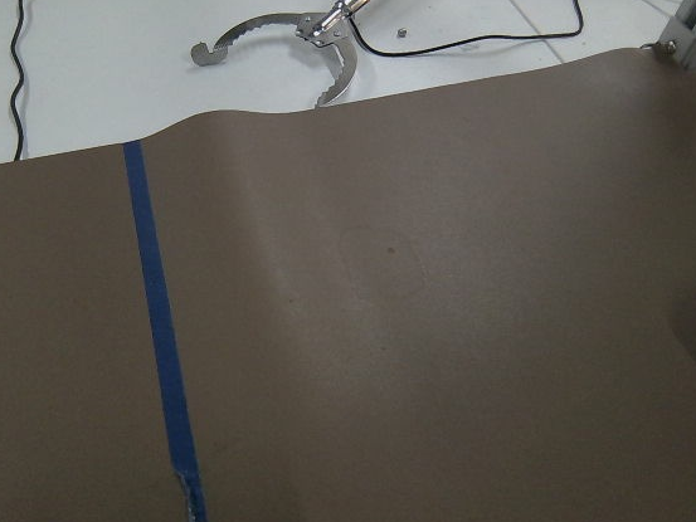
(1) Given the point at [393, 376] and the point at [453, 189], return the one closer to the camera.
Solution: the point at [393, 376]
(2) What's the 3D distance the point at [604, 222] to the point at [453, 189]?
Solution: 3.3 inches
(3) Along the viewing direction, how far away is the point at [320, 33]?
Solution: 21.7 inches
